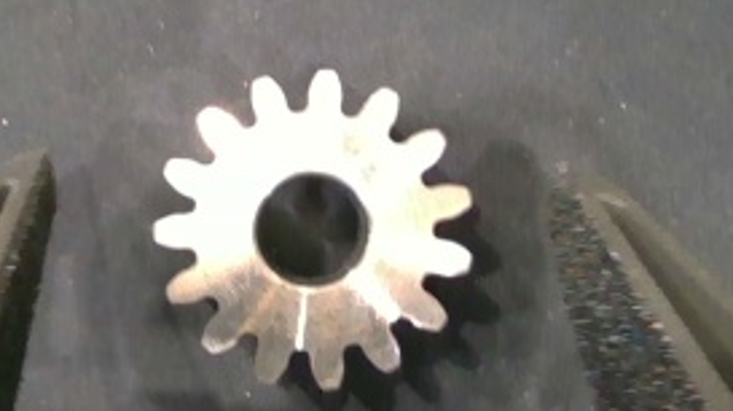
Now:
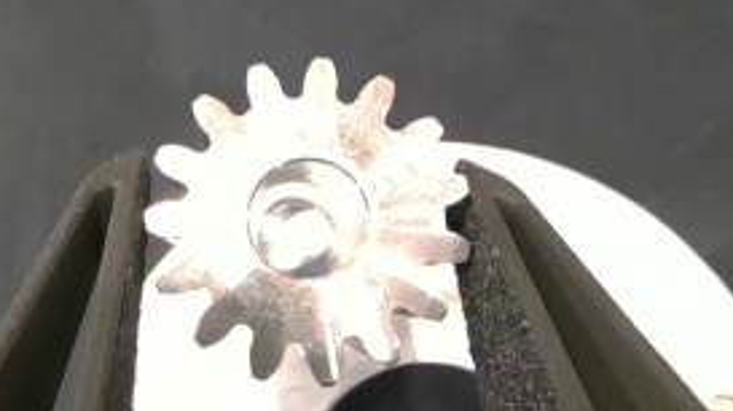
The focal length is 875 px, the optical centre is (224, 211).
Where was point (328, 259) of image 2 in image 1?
moved
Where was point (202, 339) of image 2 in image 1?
moved
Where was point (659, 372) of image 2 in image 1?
on the gripper
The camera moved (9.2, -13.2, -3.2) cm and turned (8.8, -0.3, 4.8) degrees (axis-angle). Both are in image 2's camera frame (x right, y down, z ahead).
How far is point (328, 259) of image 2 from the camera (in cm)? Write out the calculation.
In image 1: it moved, so can't triangulate
Depth ≈ 11.0 cm
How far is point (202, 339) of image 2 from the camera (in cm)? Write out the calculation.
In image 1: it moved, so can't triangulate
Depth ≈ 10.5 cm
